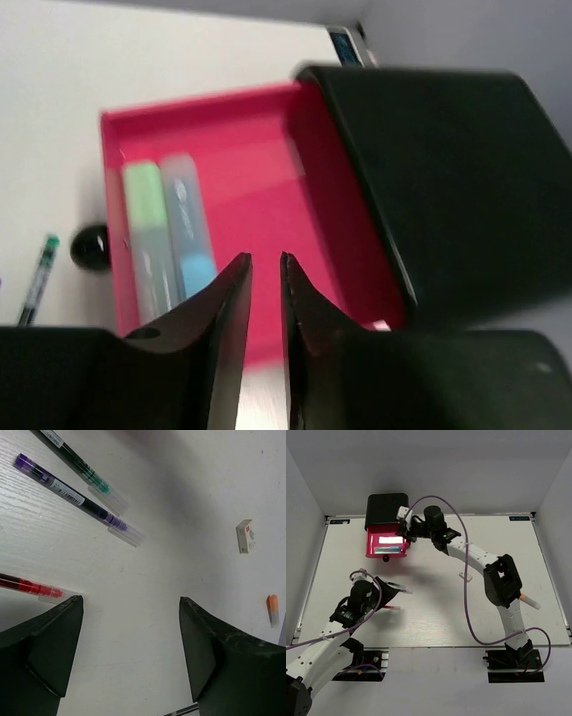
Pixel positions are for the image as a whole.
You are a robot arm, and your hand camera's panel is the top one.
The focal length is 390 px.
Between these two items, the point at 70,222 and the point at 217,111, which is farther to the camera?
the point at 70,222

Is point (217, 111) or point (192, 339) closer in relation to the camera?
point (192, 339)

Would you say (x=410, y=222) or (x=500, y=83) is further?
(x=500, y=83)

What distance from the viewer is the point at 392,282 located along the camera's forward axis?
20.5cm

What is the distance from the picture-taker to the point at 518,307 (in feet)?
0.75

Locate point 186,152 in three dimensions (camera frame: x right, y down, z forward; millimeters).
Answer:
(-68, -42, 266)

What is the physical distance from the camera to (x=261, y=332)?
221mm

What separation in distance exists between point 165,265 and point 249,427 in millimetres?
171

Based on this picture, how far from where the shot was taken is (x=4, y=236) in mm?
313

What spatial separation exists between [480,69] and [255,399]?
0.40 metres

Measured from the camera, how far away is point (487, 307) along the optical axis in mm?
214

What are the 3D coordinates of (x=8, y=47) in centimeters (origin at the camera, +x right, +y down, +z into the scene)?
(-28.3, -17.1, 39.5)

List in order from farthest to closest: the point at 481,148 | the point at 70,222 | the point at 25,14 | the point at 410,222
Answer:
1. the point at 25,14
2. the point at 70,222
3. the point at 481,148
4. the point at 410,222

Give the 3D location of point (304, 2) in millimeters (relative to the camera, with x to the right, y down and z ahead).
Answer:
(27, -315, 581)

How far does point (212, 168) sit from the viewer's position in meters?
0.26

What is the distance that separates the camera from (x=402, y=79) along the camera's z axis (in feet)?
0.90

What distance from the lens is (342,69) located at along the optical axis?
0.26m

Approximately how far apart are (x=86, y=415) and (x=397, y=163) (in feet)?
0.72

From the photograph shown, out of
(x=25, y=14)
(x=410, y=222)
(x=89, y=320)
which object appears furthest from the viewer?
(x=25, y=14)

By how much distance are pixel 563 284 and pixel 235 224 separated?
8.15 inches

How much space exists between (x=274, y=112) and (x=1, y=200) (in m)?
0.24

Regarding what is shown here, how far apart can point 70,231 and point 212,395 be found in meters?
0.30

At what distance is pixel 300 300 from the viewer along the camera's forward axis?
0.10 meters
